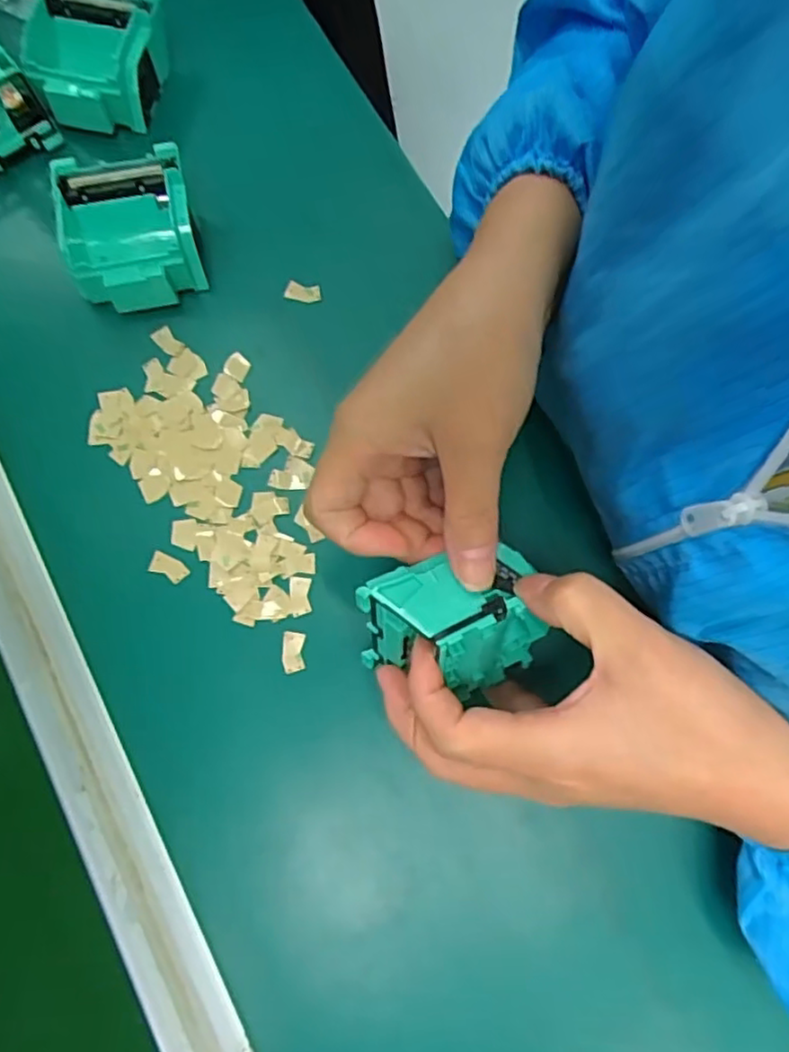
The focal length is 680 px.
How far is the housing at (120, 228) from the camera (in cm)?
38.6
